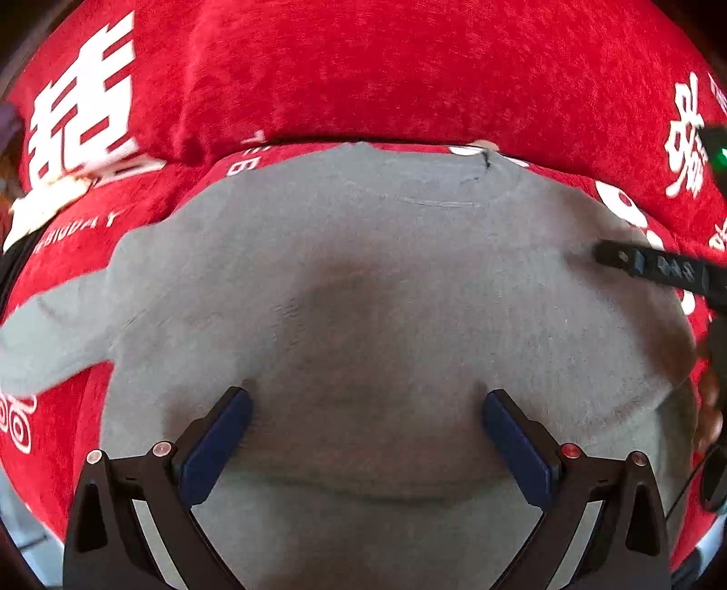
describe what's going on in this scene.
a plain grey long-sleeved top is spread out on bright red fabric printed with white characters and shapes. two dark gripper fingers with blue pads reach in from the bottom, and another black device pokes in from the right with part of a hand near it.
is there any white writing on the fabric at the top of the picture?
yes, there is
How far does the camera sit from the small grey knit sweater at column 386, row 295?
5.6 in
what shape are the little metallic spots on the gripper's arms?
small and round
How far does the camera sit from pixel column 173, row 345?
4.9 in
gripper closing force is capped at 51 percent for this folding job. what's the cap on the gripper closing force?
it's capped at 51 percent.
